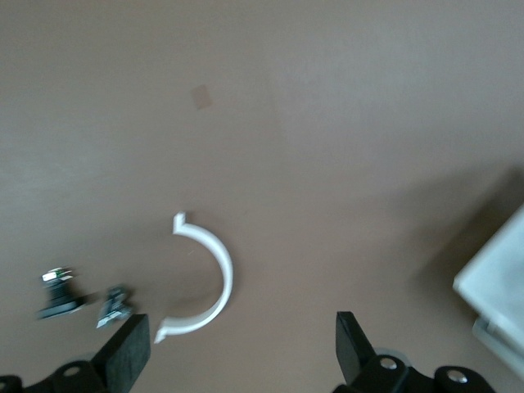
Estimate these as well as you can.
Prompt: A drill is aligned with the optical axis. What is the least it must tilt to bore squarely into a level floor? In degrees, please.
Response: about 8 degrees

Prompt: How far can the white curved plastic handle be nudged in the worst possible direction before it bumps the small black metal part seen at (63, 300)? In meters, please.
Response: about 0.111 metres

